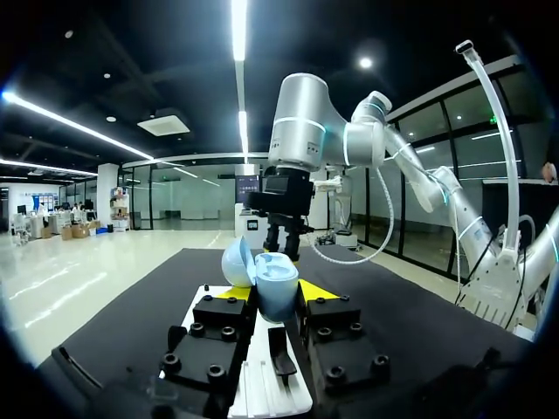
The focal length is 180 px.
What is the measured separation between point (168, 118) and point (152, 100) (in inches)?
18.06

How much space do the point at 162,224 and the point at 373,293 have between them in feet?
17.846

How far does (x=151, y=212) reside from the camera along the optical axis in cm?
438.8

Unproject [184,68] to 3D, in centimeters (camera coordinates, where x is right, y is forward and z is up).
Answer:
(-126.7, 157.3, 187.0)

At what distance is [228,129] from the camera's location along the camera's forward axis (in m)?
3.439

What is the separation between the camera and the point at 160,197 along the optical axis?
445.6 cm

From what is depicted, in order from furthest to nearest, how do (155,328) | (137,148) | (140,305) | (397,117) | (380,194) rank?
(137,148) → (380,194) → (397,117) → (140,305) → (155,328)

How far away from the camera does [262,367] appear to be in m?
0.157

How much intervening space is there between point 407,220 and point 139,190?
662.7 cm

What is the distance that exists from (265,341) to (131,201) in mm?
6105

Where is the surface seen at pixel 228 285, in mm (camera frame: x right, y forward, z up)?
(-131, 408, -175)

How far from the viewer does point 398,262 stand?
230.7 centimetres

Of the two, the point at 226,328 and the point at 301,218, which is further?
the point at 301,218

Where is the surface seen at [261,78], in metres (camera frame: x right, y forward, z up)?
(-0.293, 2.061, 1.884)

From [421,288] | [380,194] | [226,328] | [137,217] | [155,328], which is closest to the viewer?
[226,328]

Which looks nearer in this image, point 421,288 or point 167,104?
point 421,288

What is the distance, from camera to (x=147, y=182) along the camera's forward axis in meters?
4.372

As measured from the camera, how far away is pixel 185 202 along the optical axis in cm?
456.2

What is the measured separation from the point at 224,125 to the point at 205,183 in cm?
192.1

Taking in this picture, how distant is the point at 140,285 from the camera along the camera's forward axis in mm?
335

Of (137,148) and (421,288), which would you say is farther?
(137,148)

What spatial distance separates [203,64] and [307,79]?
2348mm

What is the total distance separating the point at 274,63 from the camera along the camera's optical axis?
5.802 ft
